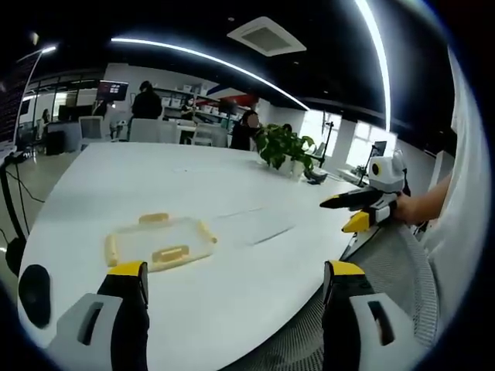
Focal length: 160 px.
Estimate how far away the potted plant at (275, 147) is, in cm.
96.3
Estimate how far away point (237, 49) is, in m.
2.712
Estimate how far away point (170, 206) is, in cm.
36.3
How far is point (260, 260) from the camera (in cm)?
27.3
